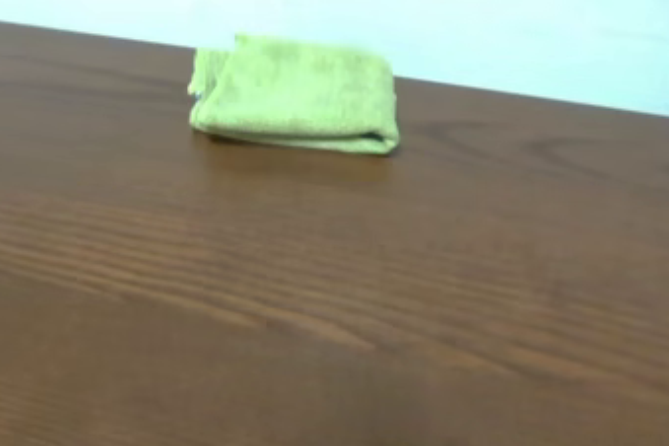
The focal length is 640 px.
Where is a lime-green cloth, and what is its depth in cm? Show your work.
Location: (287, 93)
Edges: (192, 82), (394, 103)
Apparent size = √((394 - 192)² + (103 - 82)²) = 203 px
Physical size ≈ 15.6 cm
Depth = focal length × physical size / apparent size = 640 × 15.6 / 203 = 49.2 cm
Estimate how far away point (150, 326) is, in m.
0.328
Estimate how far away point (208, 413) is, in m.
0.289
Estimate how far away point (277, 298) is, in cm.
35.0
